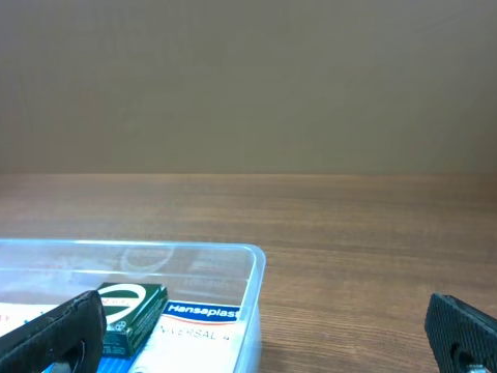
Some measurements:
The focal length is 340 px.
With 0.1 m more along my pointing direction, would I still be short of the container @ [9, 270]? Yes.
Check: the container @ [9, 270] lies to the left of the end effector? Yes.
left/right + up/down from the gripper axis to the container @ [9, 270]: Left by 0.264 m, then down by 0.143 m.
